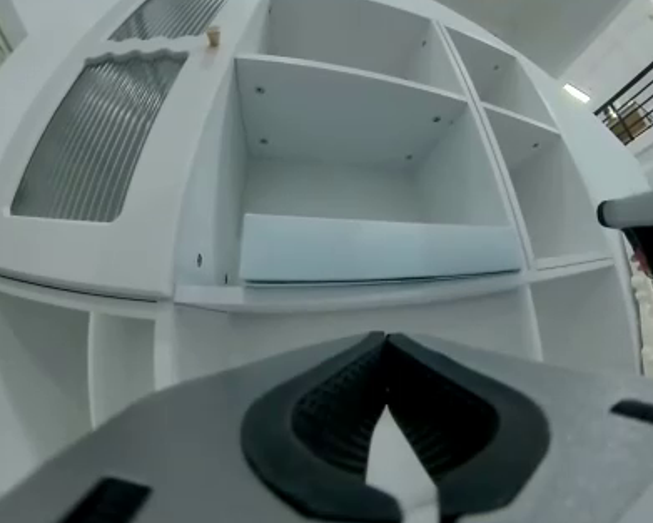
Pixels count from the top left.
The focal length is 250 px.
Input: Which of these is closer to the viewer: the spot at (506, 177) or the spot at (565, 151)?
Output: The spot at (506, 177).
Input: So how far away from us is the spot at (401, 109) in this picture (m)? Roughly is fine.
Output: About 0.37 m.
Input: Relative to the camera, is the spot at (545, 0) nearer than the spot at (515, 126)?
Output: No.
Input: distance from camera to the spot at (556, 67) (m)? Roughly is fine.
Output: About 2.53 m.
